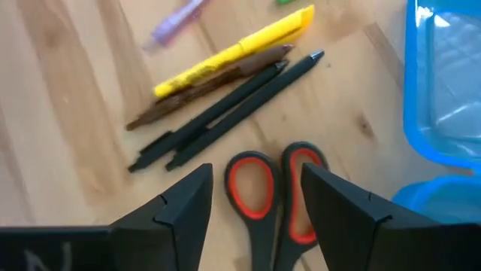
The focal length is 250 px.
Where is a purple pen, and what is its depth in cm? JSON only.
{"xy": [176, 18], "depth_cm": 19.9}
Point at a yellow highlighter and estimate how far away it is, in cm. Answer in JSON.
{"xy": [234, 49], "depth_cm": 18.3}
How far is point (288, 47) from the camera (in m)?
0.19
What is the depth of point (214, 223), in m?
0.18
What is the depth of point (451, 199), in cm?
15.7
